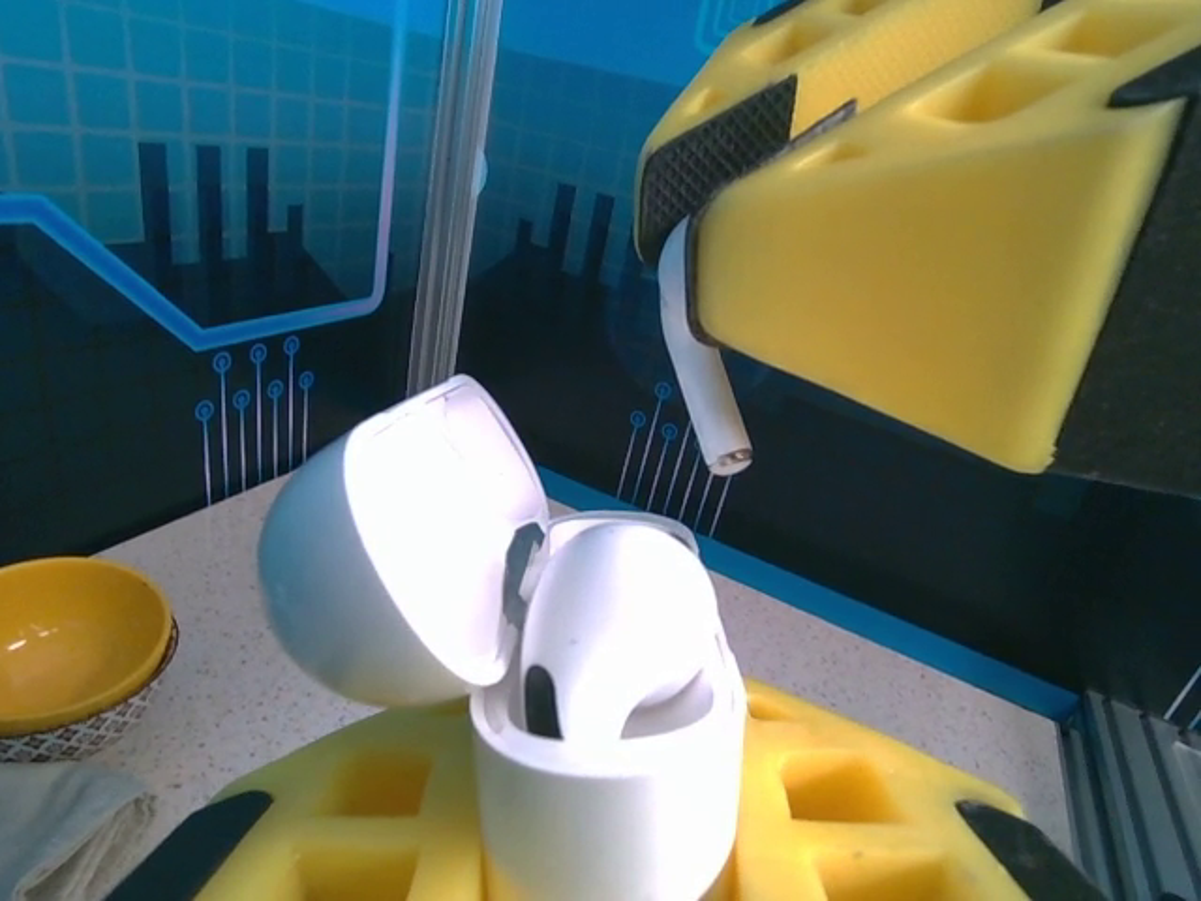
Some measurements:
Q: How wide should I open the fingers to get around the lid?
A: 2.0 centimetres
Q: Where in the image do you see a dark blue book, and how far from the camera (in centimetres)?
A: Not in frame
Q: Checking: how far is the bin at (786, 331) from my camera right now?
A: No bin visible
